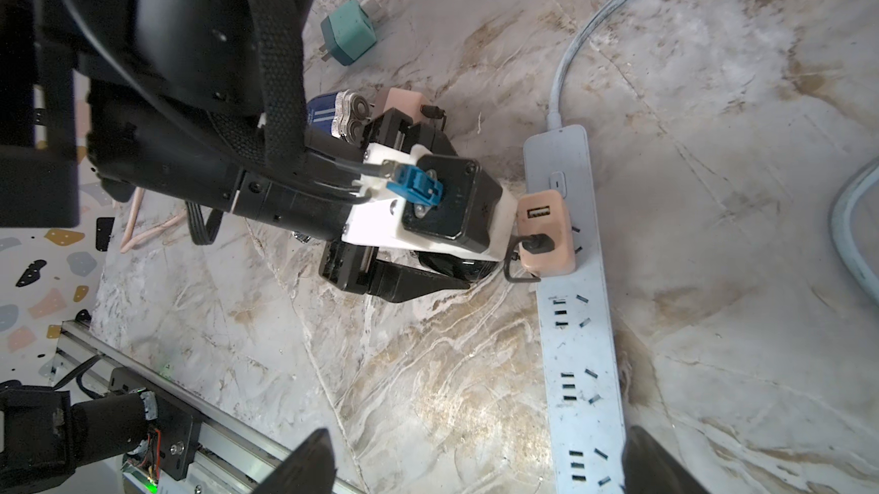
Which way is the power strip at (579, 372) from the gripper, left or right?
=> right
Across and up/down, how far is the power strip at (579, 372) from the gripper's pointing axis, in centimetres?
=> right 6.0; down 6.6
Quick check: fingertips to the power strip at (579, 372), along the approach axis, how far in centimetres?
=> 9.3
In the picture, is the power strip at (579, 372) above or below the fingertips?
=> above
